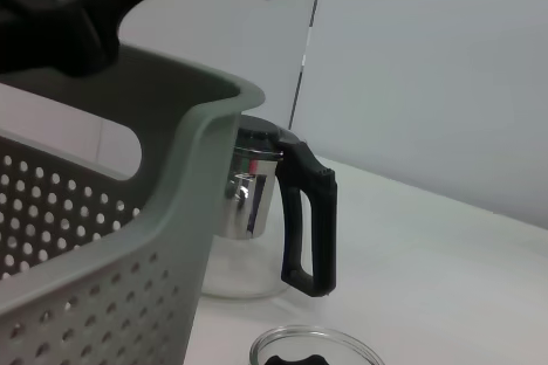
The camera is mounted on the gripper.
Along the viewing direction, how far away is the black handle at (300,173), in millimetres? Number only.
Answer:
489
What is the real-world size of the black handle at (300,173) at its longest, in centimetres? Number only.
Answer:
10.5
